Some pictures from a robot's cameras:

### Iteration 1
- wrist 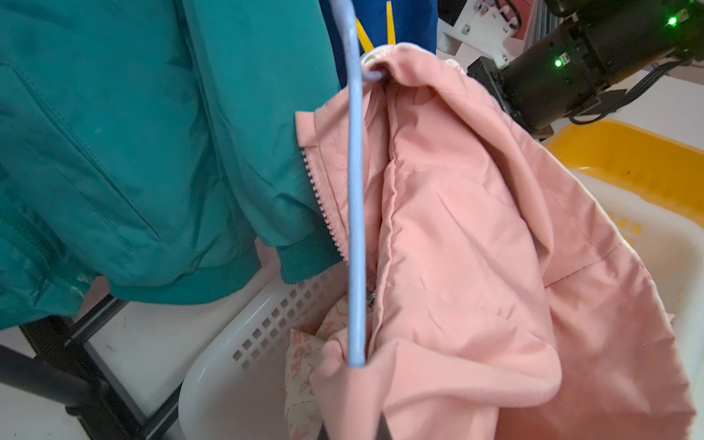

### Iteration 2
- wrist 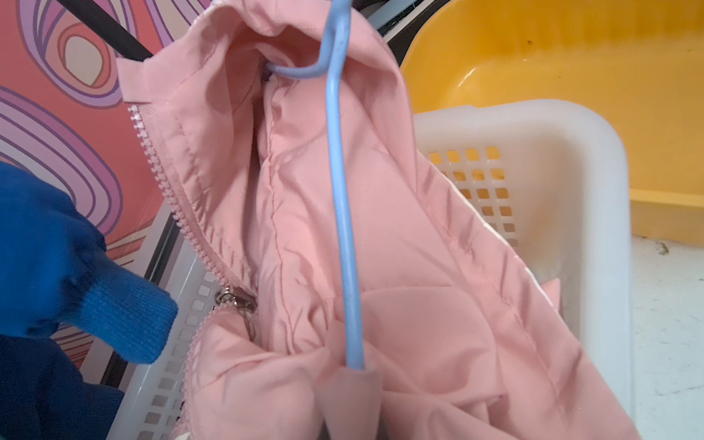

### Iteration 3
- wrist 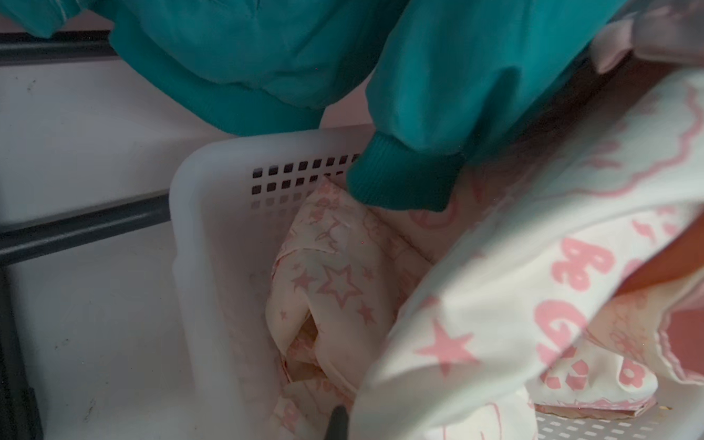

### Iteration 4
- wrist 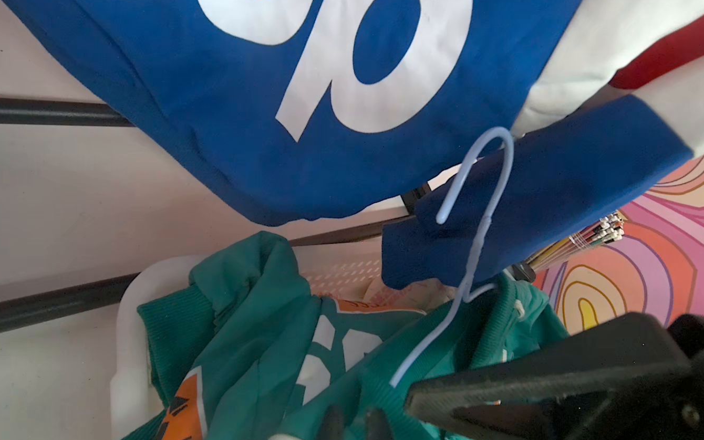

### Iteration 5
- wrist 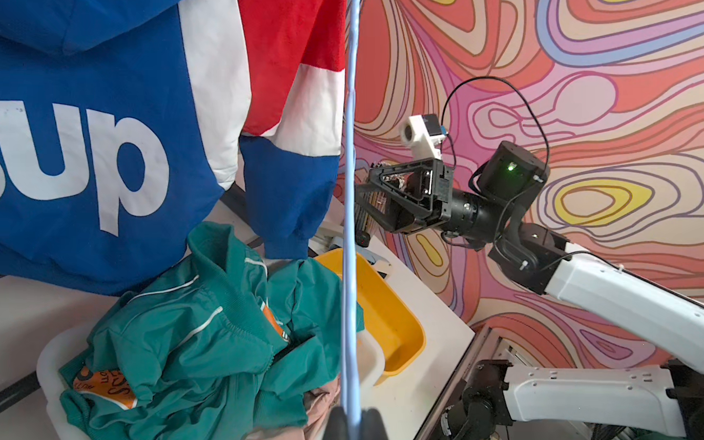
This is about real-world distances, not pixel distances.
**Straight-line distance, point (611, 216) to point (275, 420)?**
67.0 cm

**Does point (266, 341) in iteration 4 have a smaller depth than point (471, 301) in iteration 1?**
No

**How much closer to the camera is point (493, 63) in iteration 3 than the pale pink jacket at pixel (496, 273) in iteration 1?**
5.1 cm

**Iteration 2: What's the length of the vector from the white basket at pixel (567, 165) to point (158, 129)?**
16.3 cm

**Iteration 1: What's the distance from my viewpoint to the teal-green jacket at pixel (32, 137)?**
17.0 cm

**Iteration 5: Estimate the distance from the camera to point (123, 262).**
40.1 cm

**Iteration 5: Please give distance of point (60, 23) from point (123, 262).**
25.4 cm

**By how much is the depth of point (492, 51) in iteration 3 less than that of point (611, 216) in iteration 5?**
56.0 cm

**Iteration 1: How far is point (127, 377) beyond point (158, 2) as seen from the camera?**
20.1 cm

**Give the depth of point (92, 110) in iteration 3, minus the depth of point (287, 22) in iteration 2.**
17.1 cm

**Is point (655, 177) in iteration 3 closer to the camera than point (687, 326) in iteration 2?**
Yes

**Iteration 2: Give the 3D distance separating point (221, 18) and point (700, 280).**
25.7 cm

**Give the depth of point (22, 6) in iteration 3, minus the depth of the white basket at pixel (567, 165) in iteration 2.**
4.0 cm

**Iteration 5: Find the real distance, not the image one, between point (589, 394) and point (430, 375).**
27.5 cm

